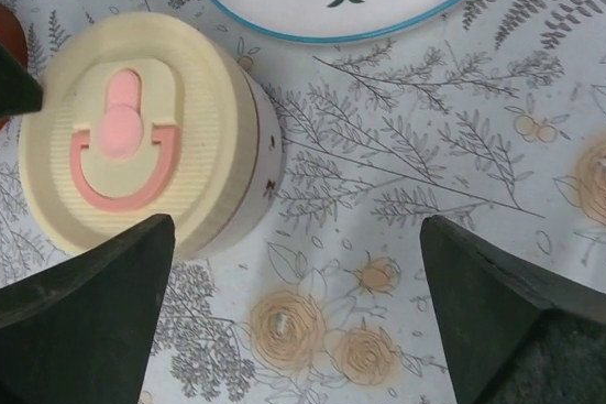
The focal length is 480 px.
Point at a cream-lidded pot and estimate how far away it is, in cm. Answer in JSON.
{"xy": [150, 140], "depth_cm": 20.5}
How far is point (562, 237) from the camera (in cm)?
21.0
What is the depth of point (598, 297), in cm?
8.5
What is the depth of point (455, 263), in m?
0.114
